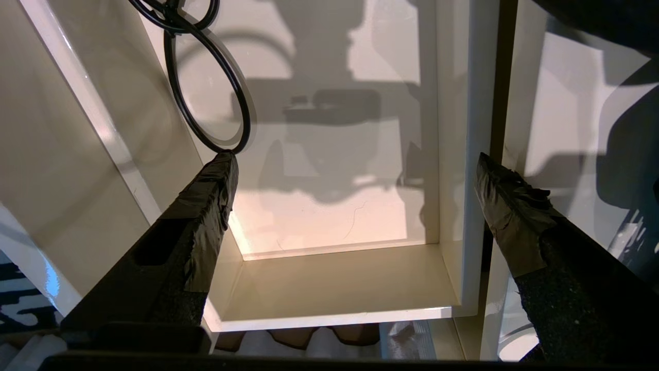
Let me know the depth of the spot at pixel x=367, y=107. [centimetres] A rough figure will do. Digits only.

22

